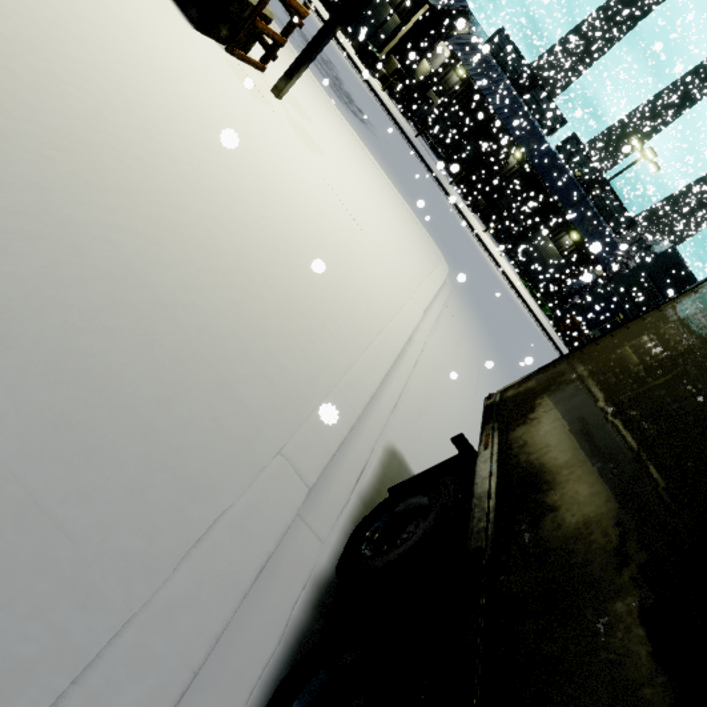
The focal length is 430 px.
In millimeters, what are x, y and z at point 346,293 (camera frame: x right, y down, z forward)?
(-86, -719, 5155)

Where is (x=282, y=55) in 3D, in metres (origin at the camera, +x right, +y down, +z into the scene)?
(-1.66, -6.96, 10.02)

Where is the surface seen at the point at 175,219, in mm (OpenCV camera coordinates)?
(-1404, -1053, 3331)

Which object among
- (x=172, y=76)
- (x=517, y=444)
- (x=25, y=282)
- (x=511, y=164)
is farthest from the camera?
(x=511, y=164)

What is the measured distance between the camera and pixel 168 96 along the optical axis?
14.4 ft

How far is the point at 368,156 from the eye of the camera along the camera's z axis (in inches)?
450

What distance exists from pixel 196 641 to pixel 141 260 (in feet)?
7.26

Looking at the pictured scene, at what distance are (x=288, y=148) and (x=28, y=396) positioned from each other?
5.76 metres

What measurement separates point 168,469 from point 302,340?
73.5 inches

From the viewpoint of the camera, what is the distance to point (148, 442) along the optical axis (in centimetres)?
212

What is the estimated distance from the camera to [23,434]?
1719 millimetres

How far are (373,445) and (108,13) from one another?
510 cm

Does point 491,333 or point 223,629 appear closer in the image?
point 223,629

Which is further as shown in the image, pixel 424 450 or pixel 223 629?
pixel 424 450

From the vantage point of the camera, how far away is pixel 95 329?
87.6 inches

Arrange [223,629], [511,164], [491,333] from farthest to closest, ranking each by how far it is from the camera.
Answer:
[511,164], [491,333], [223,629]

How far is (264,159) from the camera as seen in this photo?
18.0 ft

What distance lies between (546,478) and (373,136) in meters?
16.4

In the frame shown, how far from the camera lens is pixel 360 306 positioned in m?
5.25

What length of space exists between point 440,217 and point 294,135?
12264 millimetres

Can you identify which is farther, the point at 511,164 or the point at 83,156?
the point at 511,164

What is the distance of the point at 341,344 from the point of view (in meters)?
4.34

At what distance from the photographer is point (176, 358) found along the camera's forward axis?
2.55 m
